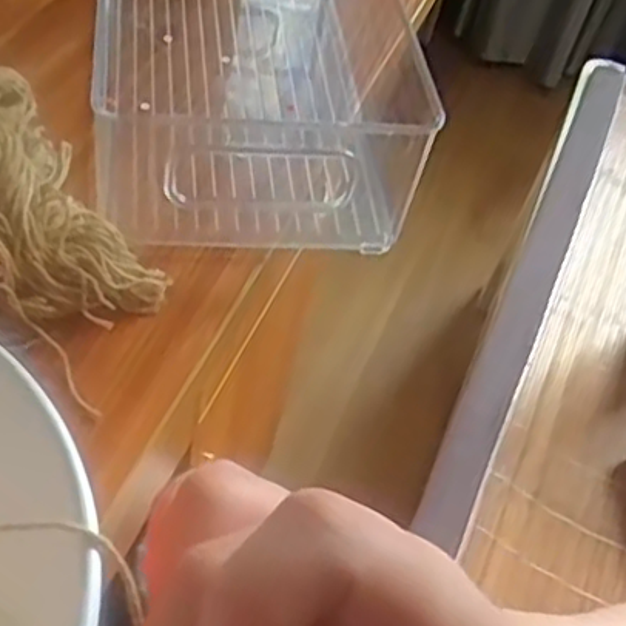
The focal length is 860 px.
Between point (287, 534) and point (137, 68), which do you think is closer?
point (287, 534)

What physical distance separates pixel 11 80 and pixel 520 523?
0.529m

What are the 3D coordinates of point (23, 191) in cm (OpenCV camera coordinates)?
(-12.2, -5.1, 35.9)

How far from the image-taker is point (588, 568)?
731 mm

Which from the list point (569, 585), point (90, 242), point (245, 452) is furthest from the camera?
point (245, 452)

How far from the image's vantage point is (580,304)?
2.971ft

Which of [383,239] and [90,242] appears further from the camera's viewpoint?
[383,239]

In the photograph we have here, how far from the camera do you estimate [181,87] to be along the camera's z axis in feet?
1.606

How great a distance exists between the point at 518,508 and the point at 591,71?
2.096ft

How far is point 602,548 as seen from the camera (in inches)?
29.37

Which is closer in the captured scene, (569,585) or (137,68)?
(137,68)

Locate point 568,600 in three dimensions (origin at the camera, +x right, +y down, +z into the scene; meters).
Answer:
(0.206, 0.236, 0.720)

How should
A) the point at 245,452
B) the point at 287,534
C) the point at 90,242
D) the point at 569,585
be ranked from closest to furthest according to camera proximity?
the point at 287,534 → the point at 90,242 → the point at 569,585 → the point at 245,452

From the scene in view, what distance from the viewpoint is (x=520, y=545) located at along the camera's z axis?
724 millimetres

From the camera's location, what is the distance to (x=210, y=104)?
0.493 meters

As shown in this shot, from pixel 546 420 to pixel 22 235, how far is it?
1.915 feet

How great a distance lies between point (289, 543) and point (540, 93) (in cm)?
164.0

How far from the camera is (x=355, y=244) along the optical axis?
431mm

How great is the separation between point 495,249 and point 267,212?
107.7 centimetres

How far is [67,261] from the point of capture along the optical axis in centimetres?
36.4

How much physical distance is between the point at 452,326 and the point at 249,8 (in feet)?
3.231

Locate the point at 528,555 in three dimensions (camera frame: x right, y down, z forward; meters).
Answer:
(0.174, 0.200, 0.722)

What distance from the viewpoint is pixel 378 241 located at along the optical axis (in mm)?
434
